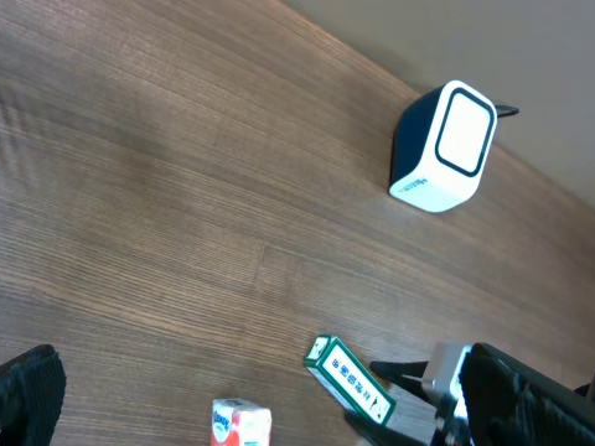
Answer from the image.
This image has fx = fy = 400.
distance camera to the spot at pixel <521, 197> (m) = 0.624
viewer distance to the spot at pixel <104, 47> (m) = 0.333
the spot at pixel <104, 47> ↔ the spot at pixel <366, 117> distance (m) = 0.291
